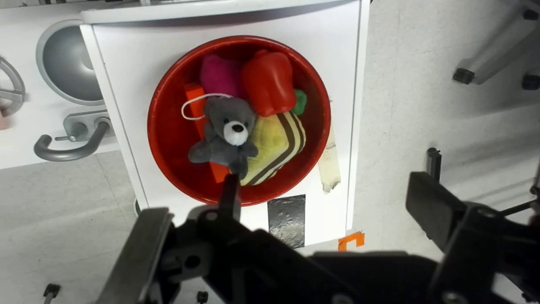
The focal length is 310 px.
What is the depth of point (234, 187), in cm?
13.6
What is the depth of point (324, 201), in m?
0.39
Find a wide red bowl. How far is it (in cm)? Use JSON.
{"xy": [173, 135], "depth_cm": 27.9}
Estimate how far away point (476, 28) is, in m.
1.17
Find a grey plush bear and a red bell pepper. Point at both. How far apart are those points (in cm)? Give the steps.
Grey plush bear: at (225, 148), depth ≈ 25.0 cm
Red bell pepper: at (267, 72), depth ≈ 23.2 cm
Gap in the image plane ≈ 6.6 cm
Depth gap = 25.0 − 23.2 = 1.8 cm
Distance = √(gap in the image plane² + depth gap²) = √(6.6² + 1.8²) = 6.8 cm
